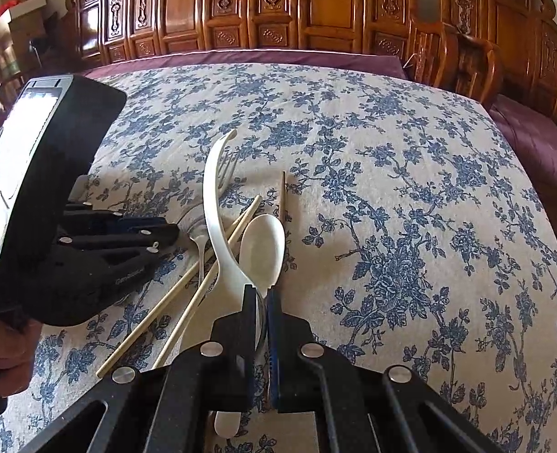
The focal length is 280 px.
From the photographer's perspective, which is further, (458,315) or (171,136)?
(171,136)

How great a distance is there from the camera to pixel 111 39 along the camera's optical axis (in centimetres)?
112.9

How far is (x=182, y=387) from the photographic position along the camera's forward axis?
0.060 meters

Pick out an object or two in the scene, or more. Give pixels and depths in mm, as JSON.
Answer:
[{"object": "white plastic spoon", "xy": [263, 249], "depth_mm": 201}]

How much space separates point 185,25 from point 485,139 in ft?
4.321

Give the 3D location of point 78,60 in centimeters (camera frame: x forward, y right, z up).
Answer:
(123.4, -128.2, 109.1)

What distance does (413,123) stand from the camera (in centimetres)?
35.1

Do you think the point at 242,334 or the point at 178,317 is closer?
the point at 242,334

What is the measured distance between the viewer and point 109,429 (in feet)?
0.137

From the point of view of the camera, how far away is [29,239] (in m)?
0.075

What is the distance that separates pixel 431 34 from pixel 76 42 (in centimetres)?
194.9

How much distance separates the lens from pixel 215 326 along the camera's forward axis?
9.4 cm

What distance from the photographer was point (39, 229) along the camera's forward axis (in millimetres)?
79

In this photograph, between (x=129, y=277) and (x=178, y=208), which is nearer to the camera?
(x=129, y=277)

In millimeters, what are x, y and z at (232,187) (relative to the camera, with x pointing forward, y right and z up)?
(264, -44, 37)

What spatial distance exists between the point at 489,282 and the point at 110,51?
1.847m

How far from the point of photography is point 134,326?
0.570 feet

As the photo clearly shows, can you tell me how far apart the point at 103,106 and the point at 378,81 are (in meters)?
0.501
